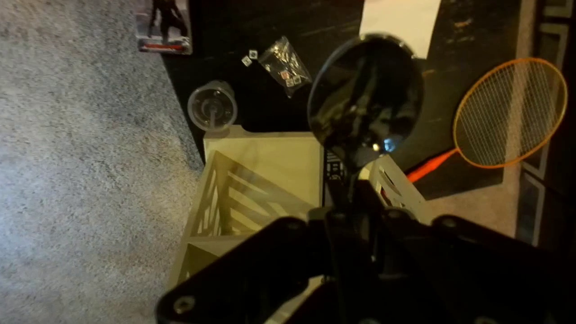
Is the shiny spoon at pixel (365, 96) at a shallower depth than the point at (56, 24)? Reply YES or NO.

YES

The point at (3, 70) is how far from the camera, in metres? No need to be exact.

1.09 m from the camera.

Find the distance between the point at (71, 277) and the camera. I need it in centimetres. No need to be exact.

152 cm from the camera.

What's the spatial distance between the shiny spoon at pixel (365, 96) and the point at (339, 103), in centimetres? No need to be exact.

1 cm or so.

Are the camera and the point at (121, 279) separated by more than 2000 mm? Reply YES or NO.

NO

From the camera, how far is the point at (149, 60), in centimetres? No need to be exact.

Looks like 111 cm.

